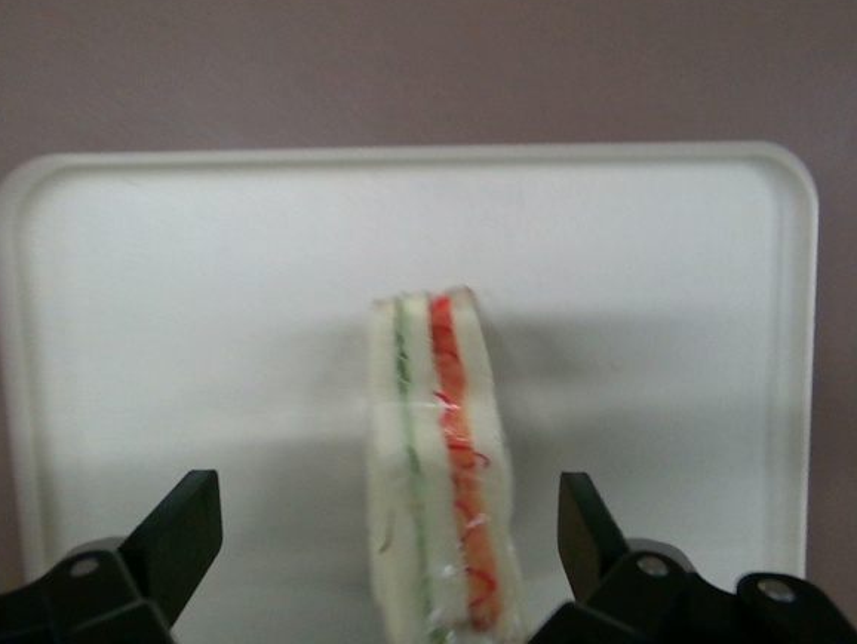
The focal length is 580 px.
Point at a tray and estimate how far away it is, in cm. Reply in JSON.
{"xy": [181, 272], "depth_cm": 26.5}
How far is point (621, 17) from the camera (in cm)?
27.6
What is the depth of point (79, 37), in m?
0.254
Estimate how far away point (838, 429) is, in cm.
30.8
